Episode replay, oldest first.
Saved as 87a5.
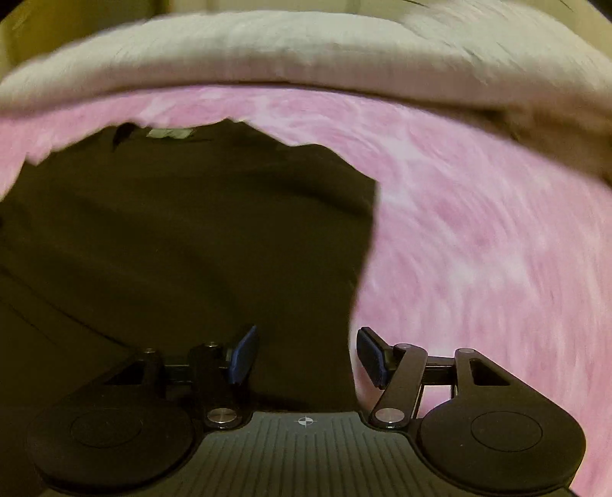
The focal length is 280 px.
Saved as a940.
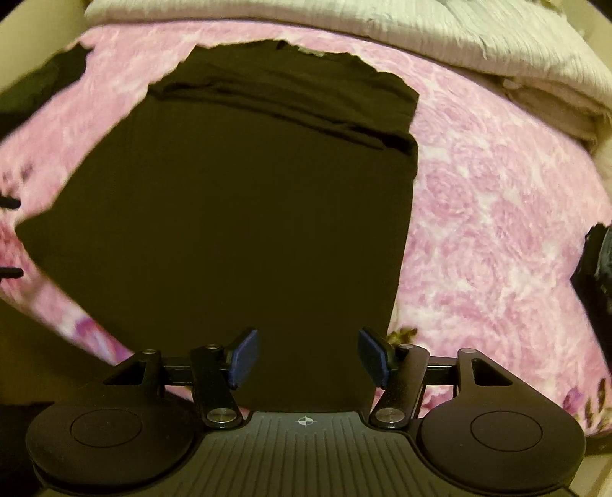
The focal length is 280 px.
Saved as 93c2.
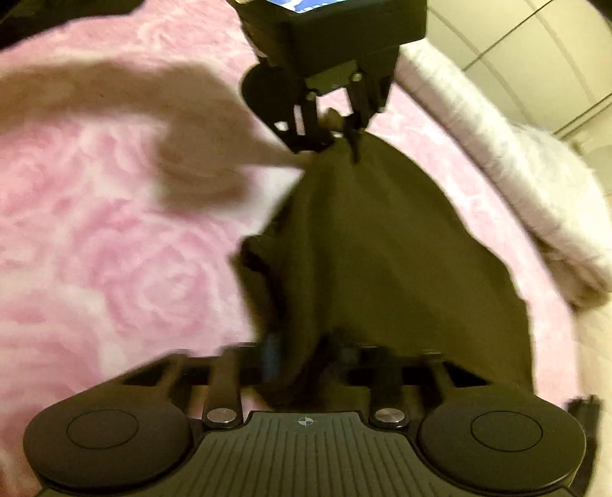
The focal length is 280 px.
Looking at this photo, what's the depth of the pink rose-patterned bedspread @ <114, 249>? About 0.151 meters from the camera.
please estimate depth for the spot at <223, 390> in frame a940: I'd estimate 0.069 meters.
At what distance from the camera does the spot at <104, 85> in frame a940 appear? The spot at <104, 85> in frame a940 sits about 0.431 meters away.
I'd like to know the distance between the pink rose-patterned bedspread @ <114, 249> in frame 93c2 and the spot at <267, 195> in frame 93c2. Roughly 0.121 meters in a straight line.
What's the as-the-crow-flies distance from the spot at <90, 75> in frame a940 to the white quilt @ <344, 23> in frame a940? 0.645 meters or so.
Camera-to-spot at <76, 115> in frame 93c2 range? Maybe 0.169 meters.
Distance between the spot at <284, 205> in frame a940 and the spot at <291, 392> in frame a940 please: They're about 0.196 meters apart.
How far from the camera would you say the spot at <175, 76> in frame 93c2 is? About 0.237 meters.
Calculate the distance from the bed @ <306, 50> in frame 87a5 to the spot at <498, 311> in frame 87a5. About 0.397 meters.
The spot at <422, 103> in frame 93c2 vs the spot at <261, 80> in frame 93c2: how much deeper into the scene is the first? Just about 0.339 meters.
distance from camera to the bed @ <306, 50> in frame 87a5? The camera is 0.325 meters from the bed @ <306, 50> in frame 87a5.
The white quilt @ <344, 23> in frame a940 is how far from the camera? Depth: 0.507 meters.
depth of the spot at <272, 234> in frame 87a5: It's about 0.193 meters away.
